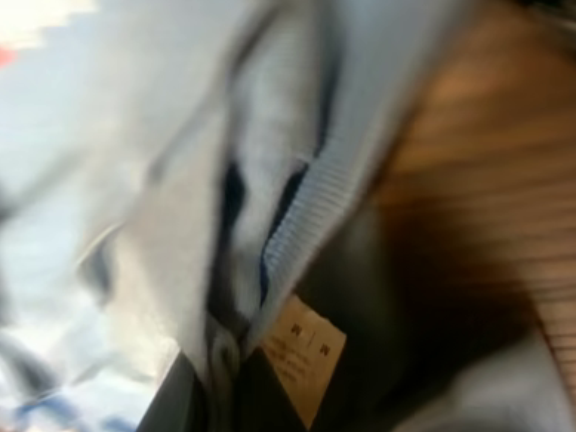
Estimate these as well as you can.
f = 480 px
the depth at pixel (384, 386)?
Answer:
Around 169 millimeters
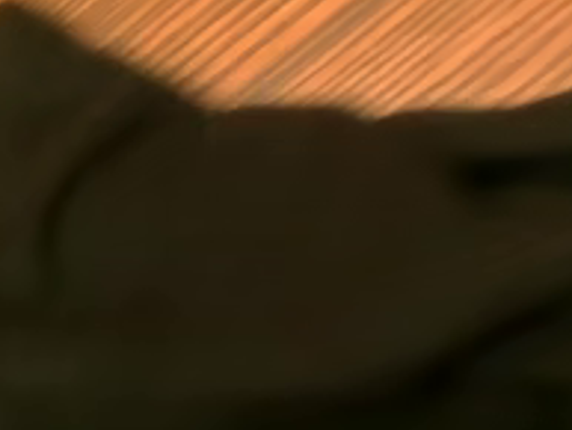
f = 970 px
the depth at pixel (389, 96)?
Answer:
Around 240 millimeters
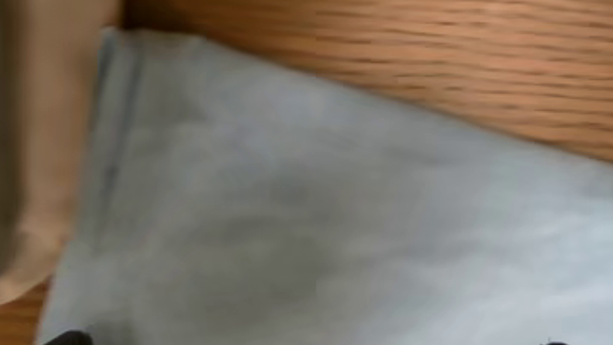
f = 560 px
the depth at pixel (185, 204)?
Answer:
Around 197 millimeters
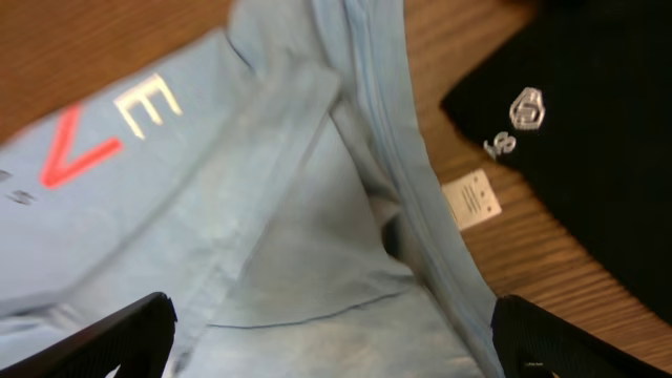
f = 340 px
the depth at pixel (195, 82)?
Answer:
Around 193 millimeters
